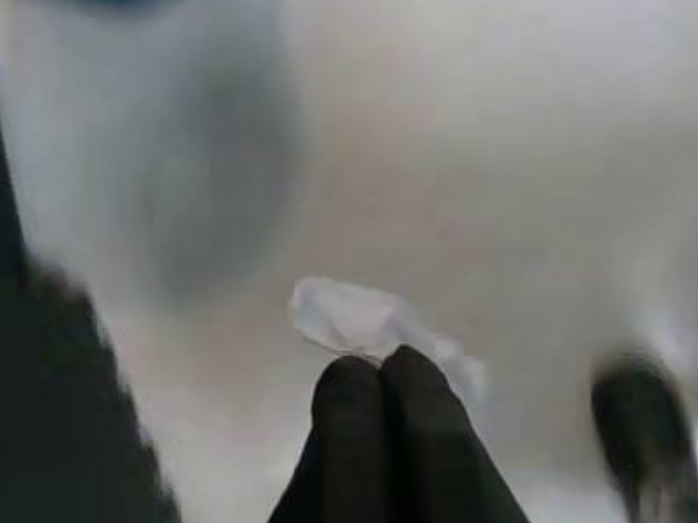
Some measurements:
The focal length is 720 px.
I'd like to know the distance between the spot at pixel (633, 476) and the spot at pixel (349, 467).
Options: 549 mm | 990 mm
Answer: 549 mm
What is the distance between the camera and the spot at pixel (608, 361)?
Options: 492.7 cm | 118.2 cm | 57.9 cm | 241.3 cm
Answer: 57.9 cm
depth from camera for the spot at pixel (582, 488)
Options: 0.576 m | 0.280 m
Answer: 0.576 m
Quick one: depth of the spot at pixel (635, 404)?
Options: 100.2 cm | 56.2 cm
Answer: 56.2 cm
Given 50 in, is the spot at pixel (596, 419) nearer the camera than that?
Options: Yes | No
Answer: Yes
